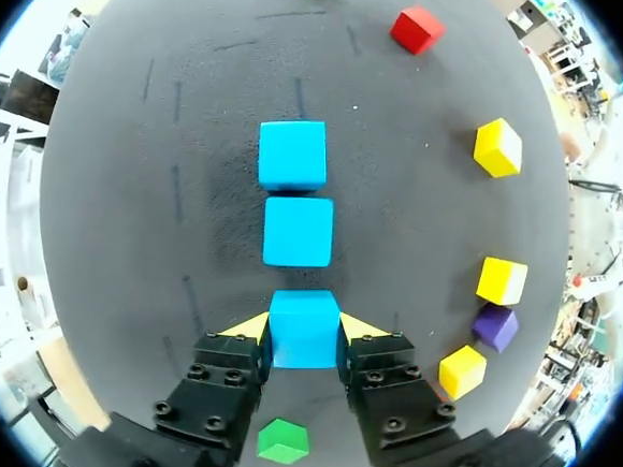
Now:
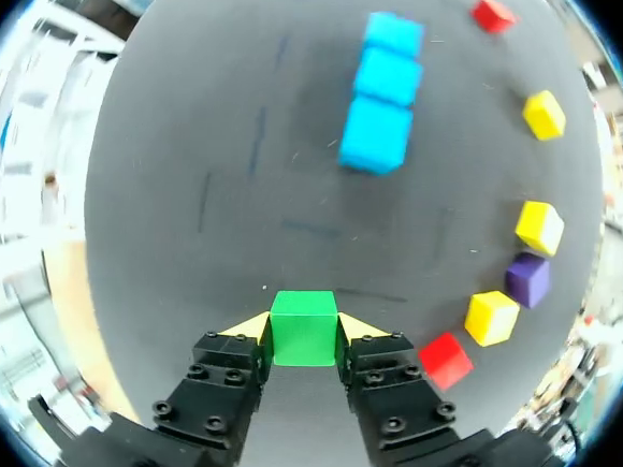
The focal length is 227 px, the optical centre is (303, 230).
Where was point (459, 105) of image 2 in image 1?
[396, 195]
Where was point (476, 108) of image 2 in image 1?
[417, 187]
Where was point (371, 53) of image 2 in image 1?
[272, 204]
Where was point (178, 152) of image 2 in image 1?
[131, 319]
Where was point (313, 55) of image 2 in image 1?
[212, 191]
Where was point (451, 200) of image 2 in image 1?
[399, 305]
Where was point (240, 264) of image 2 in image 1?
hidden
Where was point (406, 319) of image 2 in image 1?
hidden
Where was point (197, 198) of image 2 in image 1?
[166, 357]
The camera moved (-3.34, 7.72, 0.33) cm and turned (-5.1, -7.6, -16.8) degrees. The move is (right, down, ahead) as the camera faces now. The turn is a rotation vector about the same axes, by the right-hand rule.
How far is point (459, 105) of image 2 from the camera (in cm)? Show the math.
Same point in image 1: (396, 195)
Lens distortion: too large to triangulate
Depth by eye ~ 11.6 cm
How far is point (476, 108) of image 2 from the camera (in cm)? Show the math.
Same point in image 1: (417, 187)
Lens distortion: too large to triangulate
Depth by eye ~ 11.4 cm
